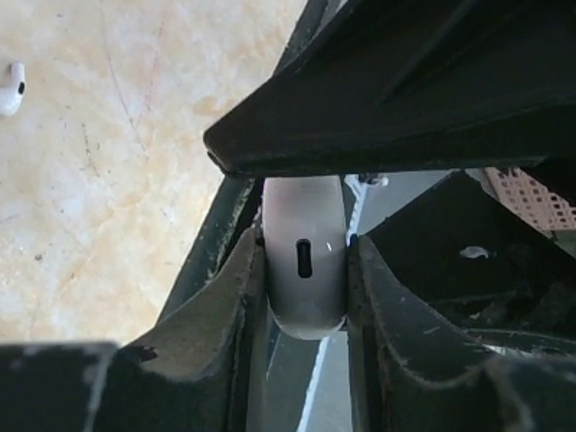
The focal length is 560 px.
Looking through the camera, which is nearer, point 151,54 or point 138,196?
point 138,196

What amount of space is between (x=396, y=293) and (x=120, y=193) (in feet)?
0.880

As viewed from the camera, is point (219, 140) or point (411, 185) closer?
point (219, 140)

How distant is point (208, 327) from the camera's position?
0.088 metres

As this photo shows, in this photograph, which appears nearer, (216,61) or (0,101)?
(0,101)

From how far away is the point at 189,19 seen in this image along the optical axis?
1.343 feet

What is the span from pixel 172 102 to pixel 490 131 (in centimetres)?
31.6

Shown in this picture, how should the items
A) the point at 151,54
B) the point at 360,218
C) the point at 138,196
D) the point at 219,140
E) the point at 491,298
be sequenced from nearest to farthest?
the point at 219,140, the point at 491,298, the point at 138,196, the point at 151,54, the point at 360,218

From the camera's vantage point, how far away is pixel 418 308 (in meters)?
0.094

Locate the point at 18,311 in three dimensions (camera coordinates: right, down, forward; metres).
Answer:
(-0.132, 0.046, 0.282)

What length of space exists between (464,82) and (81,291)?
0.857 ft

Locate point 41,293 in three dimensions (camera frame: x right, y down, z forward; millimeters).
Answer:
(-125, 39, 293)

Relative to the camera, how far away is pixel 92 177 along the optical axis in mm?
326

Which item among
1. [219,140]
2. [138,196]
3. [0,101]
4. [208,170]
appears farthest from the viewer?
[208,170]

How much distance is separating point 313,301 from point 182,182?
266 millimetres

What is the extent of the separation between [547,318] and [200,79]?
31.7 cm

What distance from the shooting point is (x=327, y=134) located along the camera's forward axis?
10.8 cm

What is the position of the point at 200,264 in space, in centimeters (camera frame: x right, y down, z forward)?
(-6.0, 3.3, 39.3)

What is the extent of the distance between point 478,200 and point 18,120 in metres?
0.236

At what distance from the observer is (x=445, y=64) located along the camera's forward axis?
110 millimetres

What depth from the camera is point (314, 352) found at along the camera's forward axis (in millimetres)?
471

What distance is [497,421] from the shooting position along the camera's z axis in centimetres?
4.1

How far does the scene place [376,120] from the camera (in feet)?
0.351
